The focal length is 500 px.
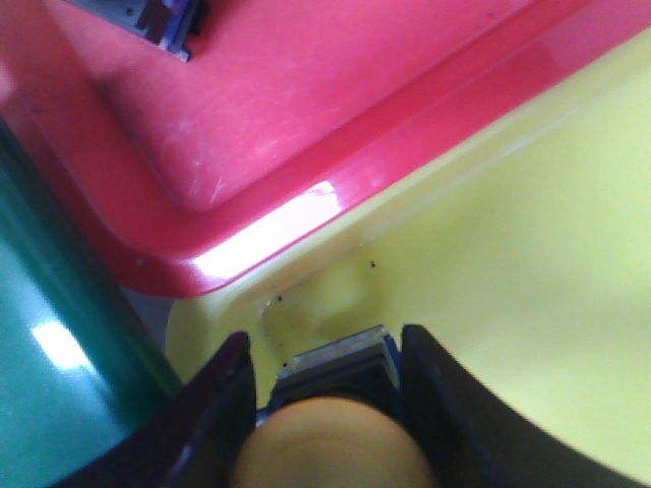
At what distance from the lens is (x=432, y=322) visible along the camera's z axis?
0.584 ft

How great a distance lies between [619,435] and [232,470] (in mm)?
152

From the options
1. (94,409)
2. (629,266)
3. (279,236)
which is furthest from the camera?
(629,266)

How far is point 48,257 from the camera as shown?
116 millimetres

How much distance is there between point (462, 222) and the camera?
0.173 m

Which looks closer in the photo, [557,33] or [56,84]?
[557,33]

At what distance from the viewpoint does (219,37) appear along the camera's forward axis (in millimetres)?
171

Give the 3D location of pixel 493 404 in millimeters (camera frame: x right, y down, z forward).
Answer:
(27, 27, 81)

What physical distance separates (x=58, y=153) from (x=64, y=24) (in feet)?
0.180

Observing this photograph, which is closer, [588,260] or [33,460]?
[33,460]

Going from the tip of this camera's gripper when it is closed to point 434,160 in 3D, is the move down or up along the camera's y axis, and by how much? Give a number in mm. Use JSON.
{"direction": "up", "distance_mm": 52}

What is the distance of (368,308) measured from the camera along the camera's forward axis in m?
0.179

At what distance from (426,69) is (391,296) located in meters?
0.078

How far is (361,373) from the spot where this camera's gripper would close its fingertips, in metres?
0.007

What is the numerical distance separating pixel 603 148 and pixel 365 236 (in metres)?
0.083

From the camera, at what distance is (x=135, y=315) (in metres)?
0.129

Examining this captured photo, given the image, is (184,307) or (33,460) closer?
(33,460)

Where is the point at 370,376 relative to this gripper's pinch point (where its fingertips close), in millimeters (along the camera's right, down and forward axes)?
(8, 2, 2)

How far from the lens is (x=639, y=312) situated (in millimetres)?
171

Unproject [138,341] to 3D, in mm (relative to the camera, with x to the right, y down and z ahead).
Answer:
(-45, 27, 124)

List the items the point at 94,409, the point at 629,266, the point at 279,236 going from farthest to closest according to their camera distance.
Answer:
the point at 629,266 → the point at 279,236 → the point at 94,409

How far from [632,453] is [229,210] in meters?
0.164

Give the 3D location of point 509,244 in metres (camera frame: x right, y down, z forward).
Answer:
(0.064, 0.004, 0.172)

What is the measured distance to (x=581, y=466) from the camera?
0.063 meters

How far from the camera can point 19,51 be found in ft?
0.501

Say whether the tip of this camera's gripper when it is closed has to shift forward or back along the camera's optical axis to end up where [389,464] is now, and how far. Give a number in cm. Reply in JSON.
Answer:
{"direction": "back", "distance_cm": 3.3}
